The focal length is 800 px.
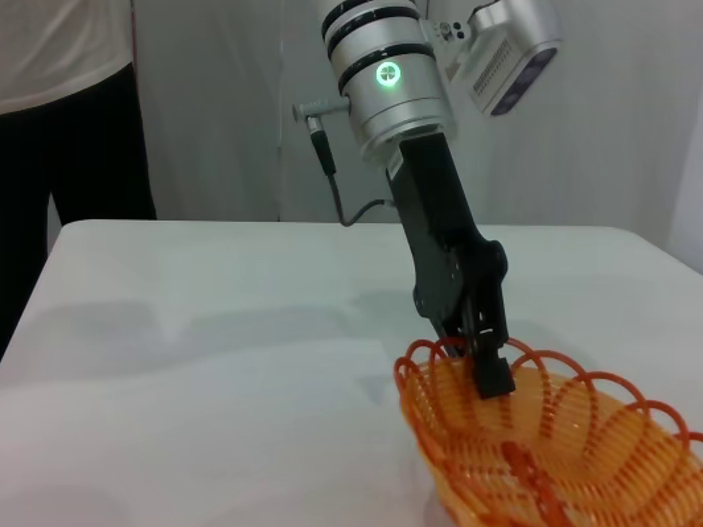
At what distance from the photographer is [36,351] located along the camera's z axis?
0.543 metres

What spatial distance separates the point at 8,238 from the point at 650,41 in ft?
3.410

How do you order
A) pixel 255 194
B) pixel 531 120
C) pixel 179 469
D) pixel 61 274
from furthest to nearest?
pixel 255 194 → pixel 531 120 → pixel 61 274 → pixel 179 469

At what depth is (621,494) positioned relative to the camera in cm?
40.9

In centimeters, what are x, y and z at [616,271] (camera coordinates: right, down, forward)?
(26.3, 0.8, 79.1)

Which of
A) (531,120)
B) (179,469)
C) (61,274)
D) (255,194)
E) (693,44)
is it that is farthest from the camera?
(255,194)

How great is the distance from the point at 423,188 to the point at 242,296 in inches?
10.26

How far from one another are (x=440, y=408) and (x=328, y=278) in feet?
0.944

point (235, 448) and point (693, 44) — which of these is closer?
point (235, 448)

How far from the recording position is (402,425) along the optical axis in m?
0.498

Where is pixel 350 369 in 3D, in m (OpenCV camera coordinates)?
(0.000, 0.074, 0.559)

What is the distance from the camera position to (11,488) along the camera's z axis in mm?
412

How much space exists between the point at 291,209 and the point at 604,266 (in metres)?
1.340

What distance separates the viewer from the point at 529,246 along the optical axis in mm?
841

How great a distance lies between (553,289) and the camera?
731mm

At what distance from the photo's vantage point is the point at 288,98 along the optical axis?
6.383ft

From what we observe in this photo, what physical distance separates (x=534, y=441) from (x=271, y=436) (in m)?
0.152

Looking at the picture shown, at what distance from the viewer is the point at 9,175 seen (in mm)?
1303

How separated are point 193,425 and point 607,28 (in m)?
0.869

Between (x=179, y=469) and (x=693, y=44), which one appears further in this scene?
(x=693, y=44)

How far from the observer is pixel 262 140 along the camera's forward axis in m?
1.981

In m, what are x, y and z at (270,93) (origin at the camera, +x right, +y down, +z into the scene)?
(-0.195, -0.410, 1.936)
